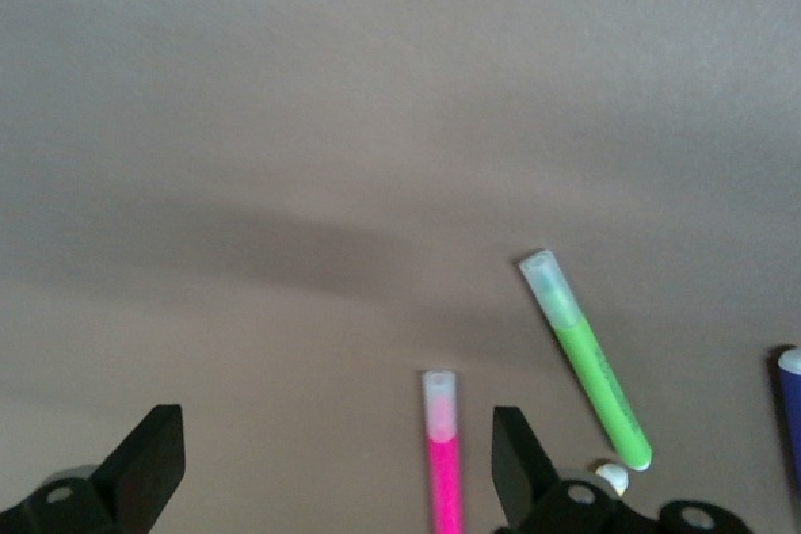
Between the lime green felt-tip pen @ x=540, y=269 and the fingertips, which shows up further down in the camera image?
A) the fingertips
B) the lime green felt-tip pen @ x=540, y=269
A)
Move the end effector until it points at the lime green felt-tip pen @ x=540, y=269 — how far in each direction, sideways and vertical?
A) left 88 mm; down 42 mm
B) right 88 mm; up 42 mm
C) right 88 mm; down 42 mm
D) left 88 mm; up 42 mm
B)
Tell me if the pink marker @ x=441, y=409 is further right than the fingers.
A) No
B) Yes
B)
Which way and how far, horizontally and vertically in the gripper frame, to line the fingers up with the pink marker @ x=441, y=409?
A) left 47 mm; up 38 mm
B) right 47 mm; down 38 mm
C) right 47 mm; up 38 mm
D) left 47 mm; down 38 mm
B)
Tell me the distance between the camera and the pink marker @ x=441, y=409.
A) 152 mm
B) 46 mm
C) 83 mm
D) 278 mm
D)
